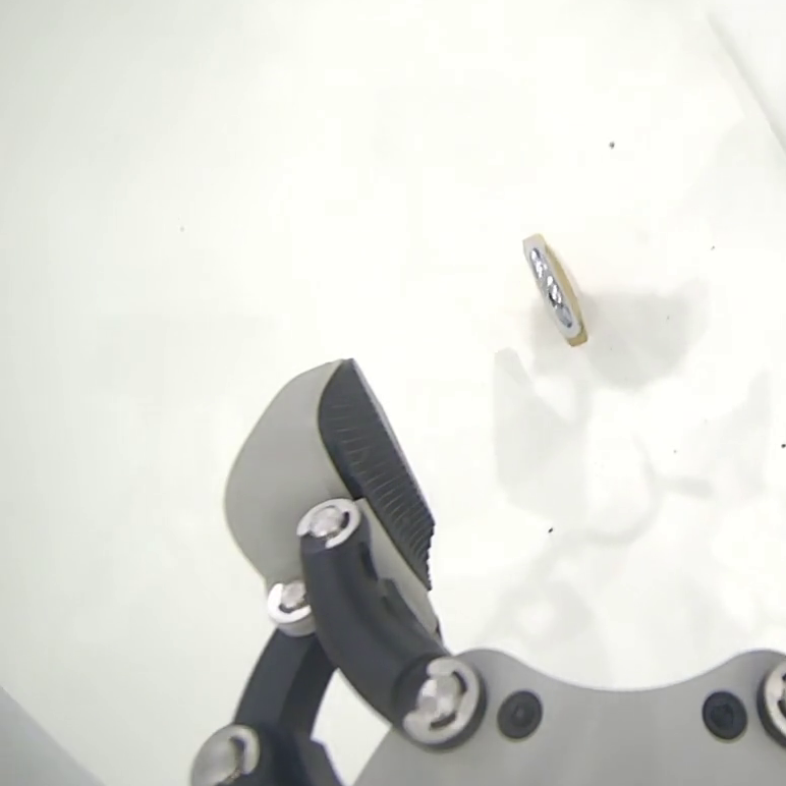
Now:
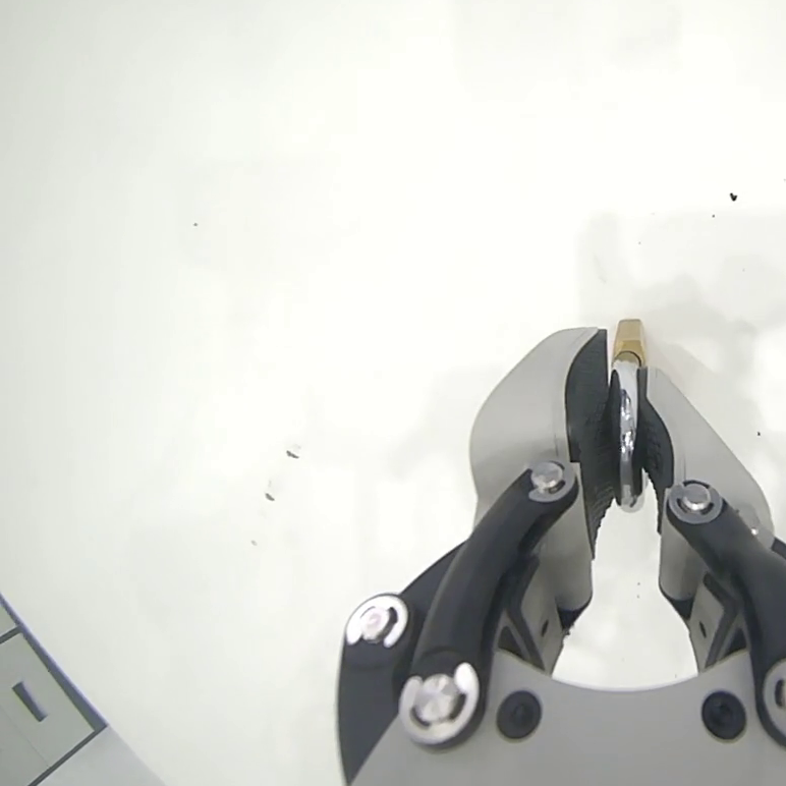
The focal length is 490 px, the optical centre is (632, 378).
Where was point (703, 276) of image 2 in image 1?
[603, 202]
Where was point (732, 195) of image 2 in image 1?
[612, 143]
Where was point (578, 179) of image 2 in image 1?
[502, 147]
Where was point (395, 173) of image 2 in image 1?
[362, 163]
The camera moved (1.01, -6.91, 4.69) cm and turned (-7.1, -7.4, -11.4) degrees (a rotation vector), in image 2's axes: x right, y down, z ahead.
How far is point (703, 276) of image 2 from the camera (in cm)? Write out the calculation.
In image 1: (603, 202)
Lens distortion: small
Corrected for the turn = (603, 202) rotated by (7.1, 7.4, 11.4) degrees = (710, 133)
Parallax in y = 133 - 276 = -143 px
Pixels from centre = 133 - 378 = -245 px
Depth = (focal length * move down - pixels from centre * move ahead) / parallax = (490 * (-6.91) - (-245) * 4.69) / (-143) = (-3385.9 - (-1149.05)) / (-143) = -2236.85 / (-143) = 15.6 cm
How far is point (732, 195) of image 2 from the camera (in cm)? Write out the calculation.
In image 1: (612, 143)
Lens distortion: small
Corrected for the turn = (612, 143) rotated by (7.1, 7.4, 11.4) degrees = (733, 68)
Parallax in y = 68 - 195 = -127 px
Pixels from centre = 68 - 378 = -310 px
Depth = (focal length * move down - pixels from centre * move ahead) / parallax = (490 * (-6.91) - (-310) * 4.69) / (-127) = (-3385.9 - (-1453.9)) / (-127) = -1932 / (-127) = 15.2 cm
